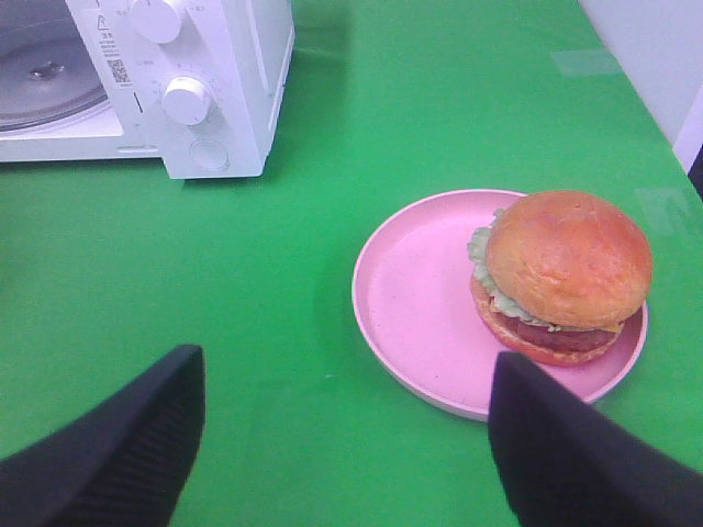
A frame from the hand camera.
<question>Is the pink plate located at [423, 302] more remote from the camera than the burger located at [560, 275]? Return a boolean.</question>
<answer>true</answer>
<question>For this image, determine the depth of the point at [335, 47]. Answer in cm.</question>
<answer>The camera is 72.2 centimetres from the point at [335, 47].</answer>
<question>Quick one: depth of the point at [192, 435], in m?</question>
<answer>It's about 0.109 metres away.</answer>
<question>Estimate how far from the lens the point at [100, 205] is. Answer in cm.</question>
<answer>The depth is 53.9 centimetres.</answer>
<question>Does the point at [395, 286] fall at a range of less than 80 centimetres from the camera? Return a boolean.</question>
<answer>true</answer>
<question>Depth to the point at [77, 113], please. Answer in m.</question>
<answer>Looks like 0.567 metres.</answer>
